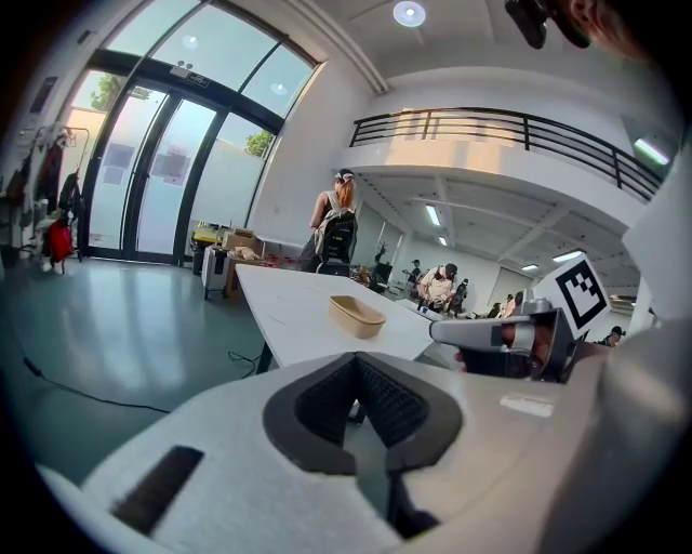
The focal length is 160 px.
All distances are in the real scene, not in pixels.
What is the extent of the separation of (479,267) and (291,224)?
224.56 inches

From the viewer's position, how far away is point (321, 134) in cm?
242.4

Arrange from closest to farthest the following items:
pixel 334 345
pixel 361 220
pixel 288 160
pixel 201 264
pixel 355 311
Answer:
pixel 334 345
pixel 355 311
pixel 201 264
pixel 288 160
pixel 361 220

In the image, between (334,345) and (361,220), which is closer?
(334,345)

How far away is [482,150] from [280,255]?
3.11 m

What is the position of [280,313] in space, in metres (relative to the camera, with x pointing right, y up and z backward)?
(-0.175, -0.097, -0.390)

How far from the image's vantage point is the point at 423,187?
2.90 metres

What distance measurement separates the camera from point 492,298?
440.6 cm

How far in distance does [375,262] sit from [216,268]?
4.06m

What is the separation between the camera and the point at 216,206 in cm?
191.2

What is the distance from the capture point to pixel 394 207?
14.995ft

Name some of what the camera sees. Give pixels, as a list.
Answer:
- container (356,315)

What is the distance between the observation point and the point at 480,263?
4.60 meters

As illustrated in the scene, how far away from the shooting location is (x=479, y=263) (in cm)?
461.2

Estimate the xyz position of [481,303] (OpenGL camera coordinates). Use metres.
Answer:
(4.369, -0.945, -4.522)

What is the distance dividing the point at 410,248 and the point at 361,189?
2.47 meters

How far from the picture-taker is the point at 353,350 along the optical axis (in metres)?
0.34

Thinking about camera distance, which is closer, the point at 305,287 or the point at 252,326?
the point at 305,287
